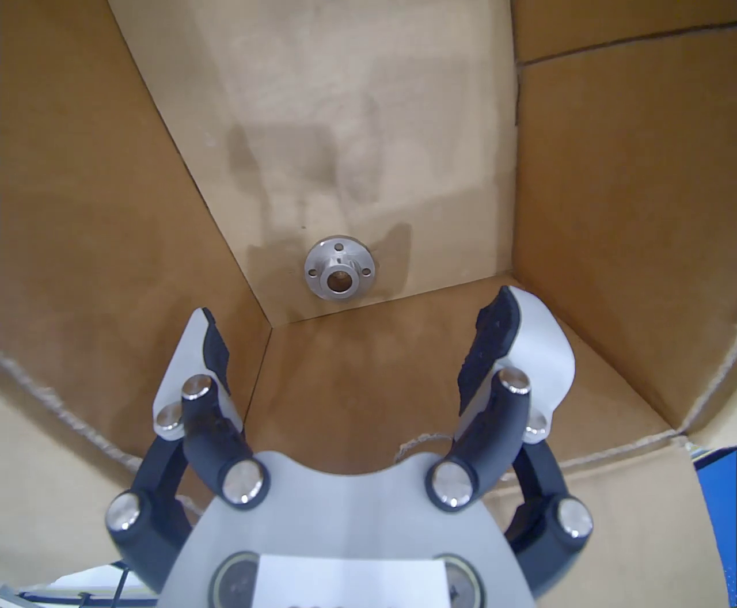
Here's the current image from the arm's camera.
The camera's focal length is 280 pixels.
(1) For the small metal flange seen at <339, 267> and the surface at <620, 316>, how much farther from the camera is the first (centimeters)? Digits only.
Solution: 7.4
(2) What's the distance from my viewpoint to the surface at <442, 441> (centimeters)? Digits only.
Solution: 13.7
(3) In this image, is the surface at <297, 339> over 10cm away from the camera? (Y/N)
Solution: Y
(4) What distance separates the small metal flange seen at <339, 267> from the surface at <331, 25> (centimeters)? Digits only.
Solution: 14.3
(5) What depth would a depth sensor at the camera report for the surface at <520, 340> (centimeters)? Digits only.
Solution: 7.9
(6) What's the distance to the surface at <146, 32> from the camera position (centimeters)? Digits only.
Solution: 13.5
